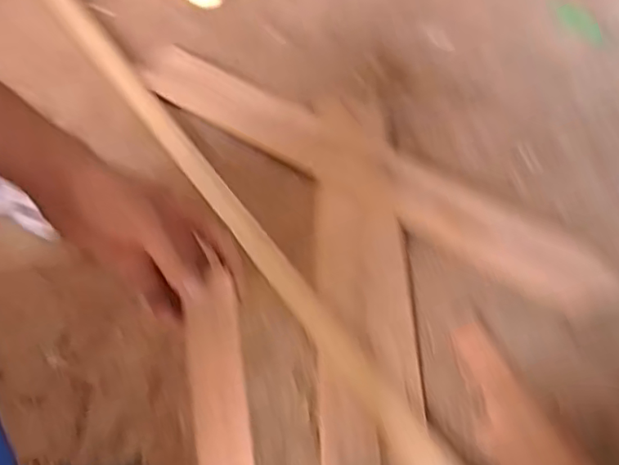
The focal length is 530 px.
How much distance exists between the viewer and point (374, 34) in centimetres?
106.1

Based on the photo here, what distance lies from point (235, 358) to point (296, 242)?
367mm

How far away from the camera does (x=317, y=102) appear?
95.5cm

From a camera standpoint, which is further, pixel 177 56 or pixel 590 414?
pixel 177 56

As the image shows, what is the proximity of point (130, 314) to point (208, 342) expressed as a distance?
1.044 feet

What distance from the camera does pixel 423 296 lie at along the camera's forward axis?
674mm

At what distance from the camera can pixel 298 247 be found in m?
0.723

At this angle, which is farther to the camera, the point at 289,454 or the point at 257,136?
the point at 257,136

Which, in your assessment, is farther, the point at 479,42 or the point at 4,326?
the point at 479,42

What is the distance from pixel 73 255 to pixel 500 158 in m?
0.627

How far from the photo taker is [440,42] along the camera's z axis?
1071mm

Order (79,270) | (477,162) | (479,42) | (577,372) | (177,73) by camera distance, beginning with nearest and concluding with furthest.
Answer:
(577,372) → (79,270) → (477,162) → (177,73) → (479,42)

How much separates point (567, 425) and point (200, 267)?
0.454 metres

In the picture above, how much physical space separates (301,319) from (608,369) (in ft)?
1.231

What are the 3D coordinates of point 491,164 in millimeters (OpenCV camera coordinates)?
(281, -105, 803)

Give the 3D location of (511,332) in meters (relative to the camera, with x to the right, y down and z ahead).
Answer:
(0.251, 0.124, 0.646)

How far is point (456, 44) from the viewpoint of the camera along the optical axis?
106.4 cm

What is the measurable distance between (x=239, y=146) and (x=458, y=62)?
0.494 m

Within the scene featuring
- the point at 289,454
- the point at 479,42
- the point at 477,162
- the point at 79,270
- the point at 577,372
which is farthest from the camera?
the point at 479,42

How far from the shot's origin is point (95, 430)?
584 millimetres

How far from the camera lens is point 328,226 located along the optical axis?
737 millimetres

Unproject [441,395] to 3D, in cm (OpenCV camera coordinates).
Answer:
(14.7, 18.1, 58.4)

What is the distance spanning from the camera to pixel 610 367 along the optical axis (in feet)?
2.030
